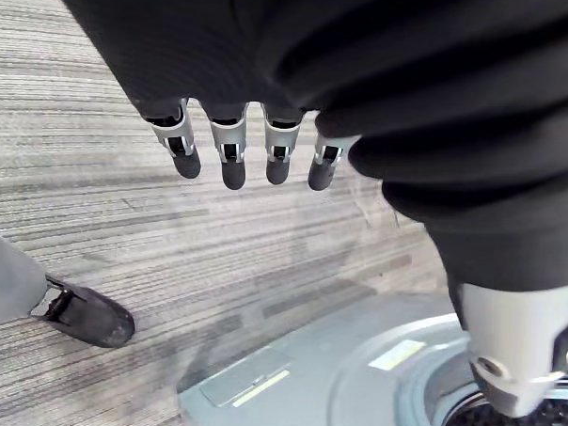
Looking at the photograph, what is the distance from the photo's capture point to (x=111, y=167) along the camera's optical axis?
481mm

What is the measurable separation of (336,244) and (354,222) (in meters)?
0.085

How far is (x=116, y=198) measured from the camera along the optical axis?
1.571 feet

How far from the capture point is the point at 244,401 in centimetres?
35.9

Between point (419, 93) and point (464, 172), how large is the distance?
1.5 cm

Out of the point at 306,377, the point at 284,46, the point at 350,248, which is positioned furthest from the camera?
the point at 350,248

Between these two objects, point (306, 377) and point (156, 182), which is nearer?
point (306, 377)

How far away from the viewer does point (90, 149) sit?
1.551 feet

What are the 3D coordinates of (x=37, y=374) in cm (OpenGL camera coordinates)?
(-35.2, -23.1, -40.0)

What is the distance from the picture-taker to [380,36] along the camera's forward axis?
0.140 ft

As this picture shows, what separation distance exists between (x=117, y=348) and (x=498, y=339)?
53.3cm

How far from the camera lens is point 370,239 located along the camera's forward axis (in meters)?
0.744

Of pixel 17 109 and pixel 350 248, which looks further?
pixel 350 248

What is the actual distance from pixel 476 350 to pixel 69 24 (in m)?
0.680

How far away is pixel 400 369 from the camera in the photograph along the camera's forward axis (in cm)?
32.1

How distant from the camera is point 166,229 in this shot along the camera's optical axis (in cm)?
50.8

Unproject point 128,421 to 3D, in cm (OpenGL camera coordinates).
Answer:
(-24.5, -32.8, -43.9)

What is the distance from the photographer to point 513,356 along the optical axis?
0.192 feet

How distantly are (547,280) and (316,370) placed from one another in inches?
14.84

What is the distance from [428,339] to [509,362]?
345 millimetres

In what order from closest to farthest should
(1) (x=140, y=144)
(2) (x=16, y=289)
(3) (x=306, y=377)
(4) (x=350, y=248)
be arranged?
1. (2) (x=16, y=289)
2. (3) (x=306, y=377)
3. (1) (x=140, y=144)
4. (4) (x=350, y=248)

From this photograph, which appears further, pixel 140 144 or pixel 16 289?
pixel 140 144

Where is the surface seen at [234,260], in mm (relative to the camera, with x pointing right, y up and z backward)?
(-98, -94, -558)
